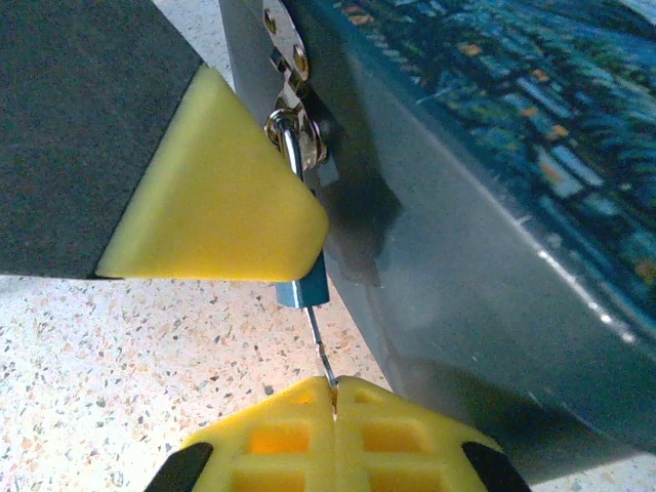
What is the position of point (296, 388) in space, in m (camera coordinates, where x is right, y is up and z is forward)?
(-0.007, -0.029, 0.083)

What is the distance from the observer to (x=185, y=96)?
6.1 centimetres

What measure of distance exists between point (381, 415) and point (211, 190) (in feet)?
0.162

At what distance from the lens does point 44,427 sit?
0.159 meters

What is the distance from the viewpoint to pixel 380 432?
72 mm

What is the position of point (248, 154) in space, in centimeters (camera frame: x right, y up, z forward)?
(-1.4, 1.6, 6.7)

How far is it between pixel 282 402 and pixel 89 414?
4.81 inches

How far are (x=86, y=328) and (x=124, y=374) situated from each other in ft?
0.108

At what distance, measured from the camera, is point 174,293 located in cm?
17.6

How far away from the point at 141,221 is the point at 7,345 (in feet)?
0.581

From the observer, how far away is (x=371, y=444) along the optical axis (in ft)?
0.237

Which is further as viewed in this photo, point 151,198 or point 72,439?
point 72,439

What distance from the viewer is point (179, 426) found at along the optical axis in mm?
147

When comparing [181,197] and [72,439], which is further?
[72,439]

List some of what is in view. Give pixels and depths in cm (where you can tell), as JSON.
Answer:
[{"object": "padlock", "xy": [304, 292], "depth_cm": 8.6}, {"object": "thin dark key", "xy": [320, 349]}, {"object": "blue-and-yellow night-sky tin", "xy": [492, 154]}]

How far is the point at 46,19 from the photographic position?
0.052 meters

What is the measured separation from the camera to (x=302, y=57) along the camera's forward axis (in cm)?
8.7
